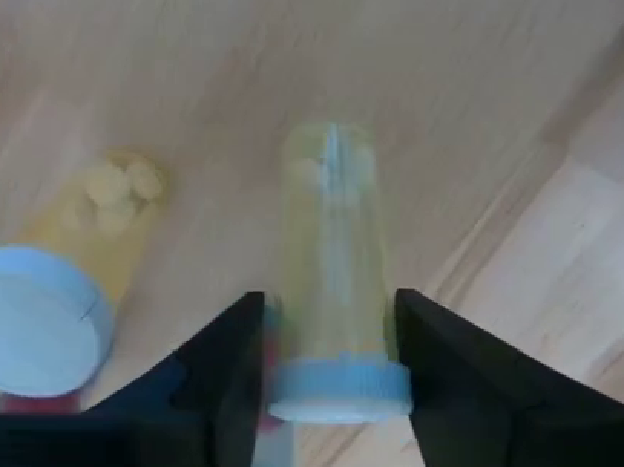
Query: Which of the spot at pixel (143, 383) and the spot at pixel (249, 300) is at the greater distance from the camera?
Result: the spot at pixel (249, 300)
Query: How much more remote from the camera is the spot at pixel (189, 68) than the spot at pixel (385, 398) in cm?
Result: 3.3 centimetres
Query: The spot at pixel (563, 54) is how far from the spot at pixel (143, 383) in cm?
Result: 12.0 centimetres
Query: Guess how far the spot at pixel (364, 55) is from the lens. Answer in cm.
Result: 12.0 centimetres
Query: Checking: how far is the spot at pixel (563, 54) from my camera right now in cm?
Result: 12.4 centimetres
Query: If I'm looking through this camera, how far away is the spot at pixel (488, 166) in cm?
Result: 13.6 centimetres
